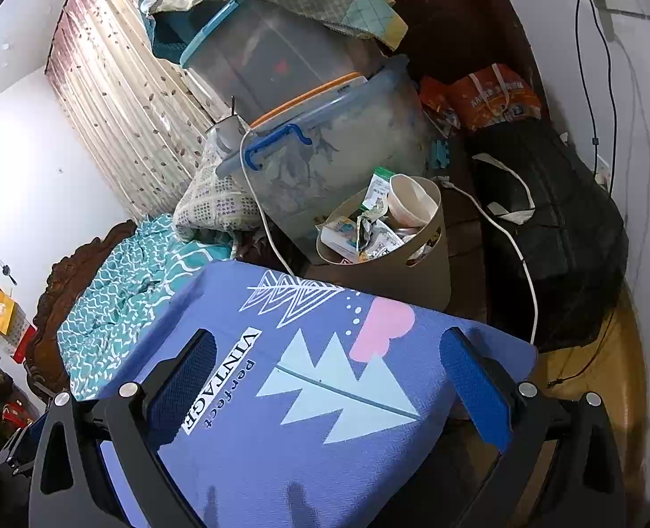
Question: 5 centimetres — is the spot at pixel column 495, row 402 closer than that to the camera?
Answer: No.

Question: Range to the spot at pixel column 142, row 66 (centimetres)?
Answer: 101.6 centimetres.

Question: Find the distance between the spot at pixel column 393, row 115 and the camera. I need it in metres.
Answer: 0.436 metres.

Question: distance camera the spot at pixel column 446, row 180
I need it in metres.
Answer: 0.727 metres.

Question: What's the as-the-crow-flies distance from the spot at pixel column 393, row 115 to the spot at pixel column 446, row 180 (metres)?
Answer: 0.373 metres.

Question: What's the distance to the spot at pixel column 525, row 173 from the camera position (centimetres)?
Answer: 52.0 centimetres.

